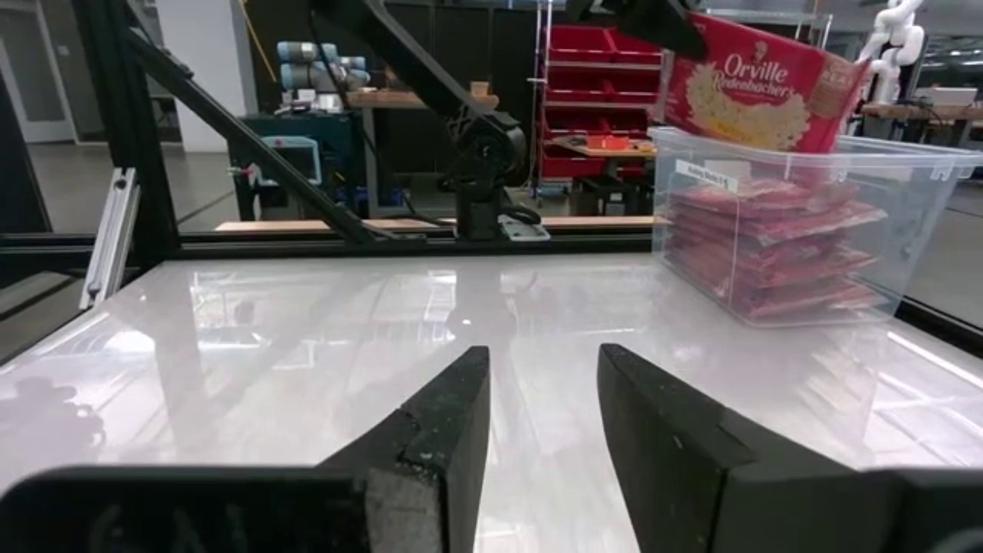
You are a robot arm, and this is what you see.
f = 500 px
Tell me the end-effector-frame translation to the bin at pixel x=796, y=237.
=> Measured from the fingertips in the gripper's own frame, the bin at pixel x=796, y=237 lies 23 centimetres to the right, 5 centimetres down and 29 centimetres forward.
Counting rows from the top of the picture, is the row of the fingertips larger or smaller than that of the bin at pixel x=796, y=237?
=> The row number is larger for the fingertips.
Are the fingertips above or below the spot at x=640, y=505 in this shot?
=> The fingertips appear above the spot at x=640, y=505 in the shot.
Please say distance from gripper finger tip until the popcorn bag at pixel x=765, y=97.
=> Distance from the claw tips to the popcorn bag at pixel x=765, y=97 is estimated at 40 centimetres.
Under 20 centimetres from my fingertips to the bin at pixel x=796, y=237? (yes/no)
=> No.
